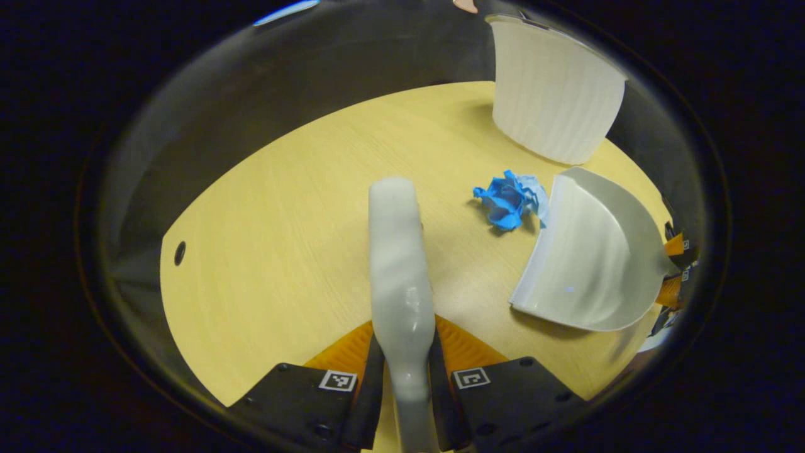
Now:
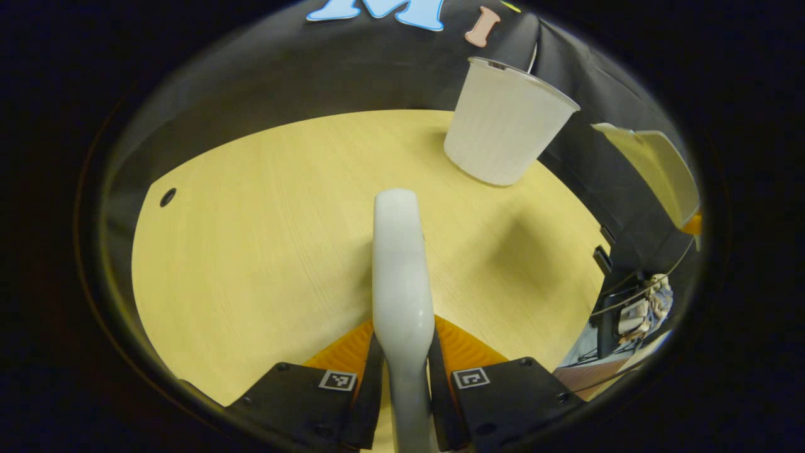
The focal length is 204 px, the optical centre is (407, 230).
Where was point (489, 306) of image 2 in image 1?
hidden
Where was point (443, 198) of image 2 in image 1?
hidden
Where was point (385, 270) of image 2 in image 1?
moved
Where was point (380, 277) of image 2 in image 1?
moved
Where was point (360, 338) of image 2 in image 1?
on the gripper
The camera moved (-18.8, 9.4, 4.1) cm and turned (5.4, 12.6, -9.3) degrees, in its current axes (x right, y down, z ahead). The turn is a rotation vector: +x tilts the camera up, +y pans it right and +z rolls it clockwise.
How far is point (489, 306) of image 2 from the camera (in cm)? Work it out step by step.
Same point in image 1: hidden, so can't triangulate
Depth: about 23.4 cm
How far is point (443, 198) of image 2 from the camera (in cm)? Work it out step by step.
Same point in image 1: hidden, so can't triangulate
Depth: about 34.2 cm
